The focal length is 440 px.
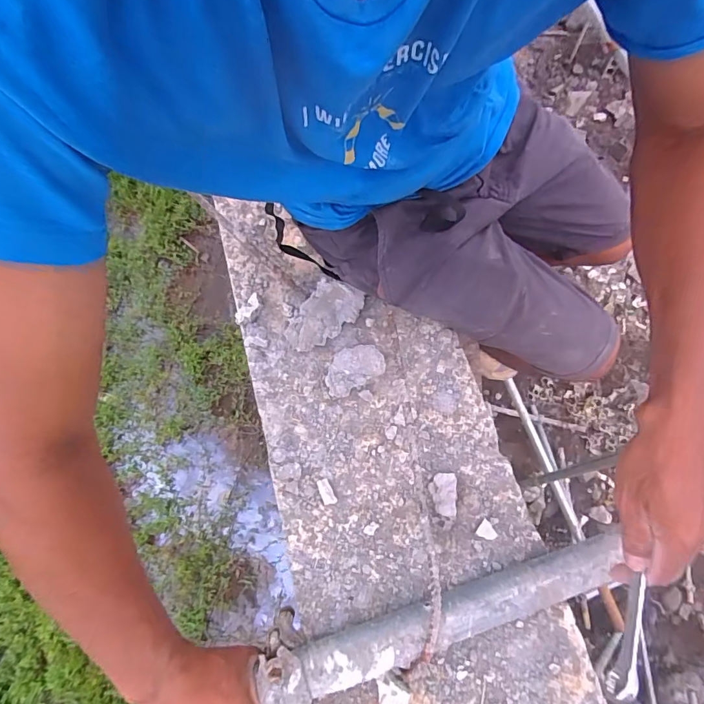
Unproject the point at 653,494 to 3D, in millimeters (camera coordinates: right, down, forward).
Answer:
(234, 110, 332)

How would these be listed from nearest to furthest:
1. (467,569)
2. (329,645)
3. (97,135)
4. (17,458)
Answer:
(97,135), (17,458), (329,645), (467,569)

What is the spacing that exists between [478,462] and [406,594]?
17.8cm

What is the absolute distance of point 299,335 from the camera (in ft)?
1.971

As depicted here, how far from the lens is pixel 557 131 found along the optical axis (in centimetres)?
62.0

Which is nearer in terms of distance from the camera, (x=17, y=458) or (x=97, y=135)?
(x=97, y=135)

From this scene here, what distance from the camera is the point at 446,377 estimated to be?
1.959 ft

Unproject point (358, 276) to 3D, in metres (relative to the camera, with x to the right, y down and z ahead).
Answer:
(0.009, -0.101, 0.593)

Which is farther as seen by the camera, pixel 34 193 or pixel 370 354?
pixel 370 354

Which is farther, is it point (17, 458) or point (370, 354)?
point (370, 354)

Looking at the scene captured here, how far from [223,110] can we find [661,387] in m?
0.370

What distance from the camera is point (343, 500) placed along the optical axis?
1.752ft

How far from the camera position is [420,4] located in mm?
220

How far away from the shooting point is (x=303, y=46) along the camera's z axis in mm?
221

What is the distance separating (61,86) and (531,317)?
0.516 m

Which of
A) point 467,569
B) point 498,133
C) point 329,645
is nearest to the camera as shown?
point 329,645

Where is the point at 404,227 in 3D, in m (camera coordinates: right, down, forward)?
(0.064, -0.150, 0.531)

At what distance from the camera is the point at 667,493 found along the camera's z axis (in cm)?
32.8

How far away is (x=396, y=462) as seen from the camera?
55.1cm

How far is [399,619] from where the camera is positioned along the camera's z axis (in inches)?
17.52

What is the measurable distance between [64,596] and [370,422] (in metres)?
0.358

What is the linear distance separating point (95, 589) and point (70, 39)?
338mm

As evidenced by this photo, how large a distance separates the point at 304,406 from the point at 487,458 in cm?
24.7
